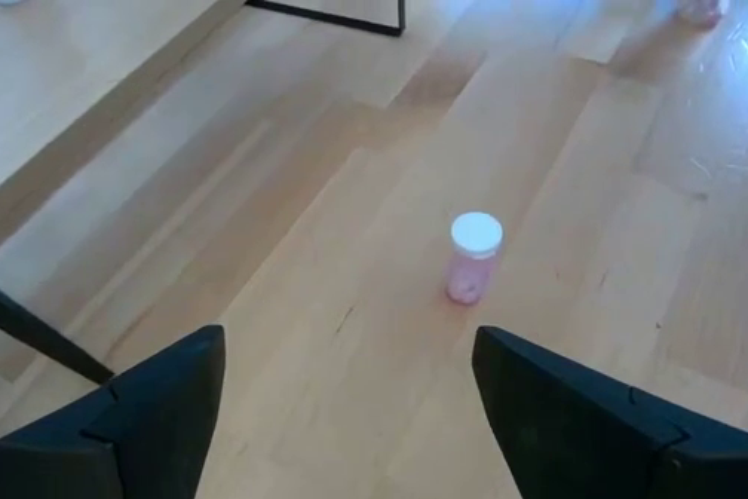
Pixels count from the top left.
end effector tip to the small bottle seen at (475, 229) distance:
17 cm.
